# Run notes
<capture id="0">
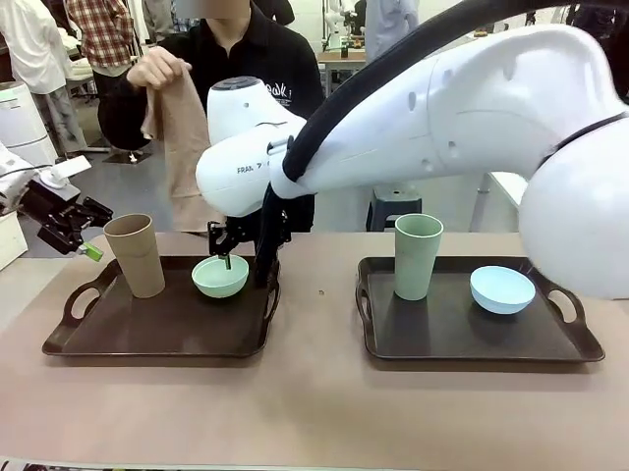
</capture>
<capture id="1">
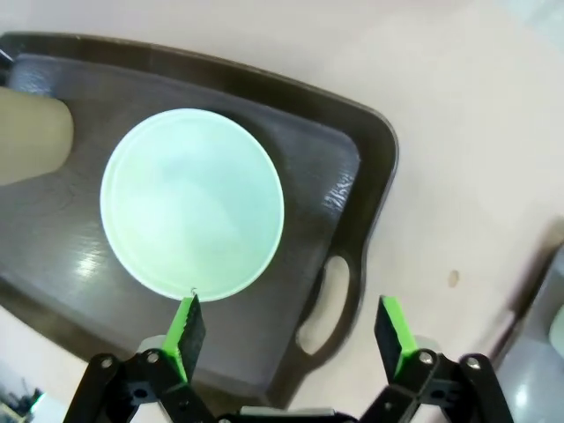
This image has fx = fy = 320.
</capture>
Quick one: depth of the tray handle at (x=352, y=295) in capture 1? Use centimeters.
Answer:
Around 21.2 cm.
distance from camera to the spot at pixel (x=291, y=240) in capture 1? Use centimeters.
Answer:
Around 23.5 cm.
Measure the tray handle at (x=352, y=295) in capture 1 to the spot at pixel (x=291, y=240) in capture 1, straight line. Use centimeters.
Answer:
Around 6.0 cm.
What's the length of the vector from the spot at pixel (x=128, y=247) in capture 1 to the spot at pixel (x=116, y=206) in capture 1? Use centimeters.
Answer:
Around 2.7 cm.
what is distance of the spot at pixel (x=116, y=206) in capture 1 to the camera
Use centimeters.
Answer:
Around 18.1 cm.
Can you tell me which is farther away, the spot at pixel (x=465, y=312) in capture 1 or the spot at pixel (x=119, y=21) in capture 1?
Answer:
The spot at pixel (x=465, y=312) in capture 1.
